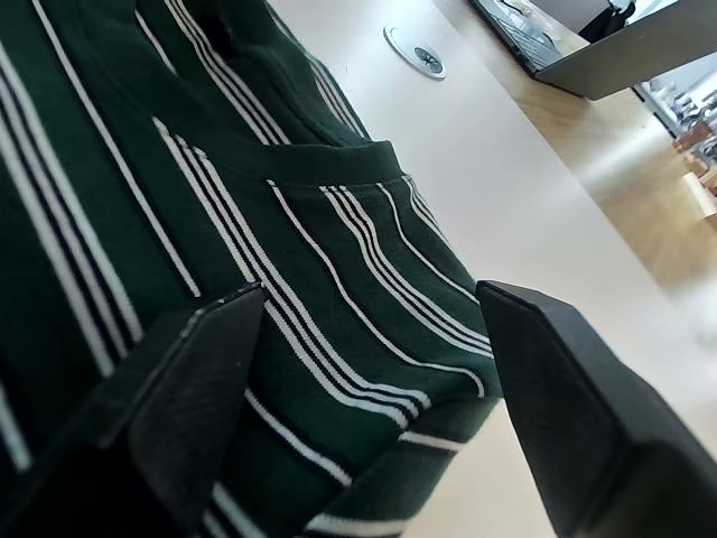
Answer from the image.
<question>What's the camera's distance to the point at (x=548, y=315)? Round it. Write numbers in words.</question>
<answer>Seven centimetres.</answer>
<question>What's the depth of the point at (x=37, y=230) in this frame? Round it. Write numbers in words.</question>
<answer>Eight centimetres.</answer>
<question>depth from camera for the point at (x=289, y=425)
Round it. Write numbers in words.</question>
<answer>Nine centimetres.</answer>
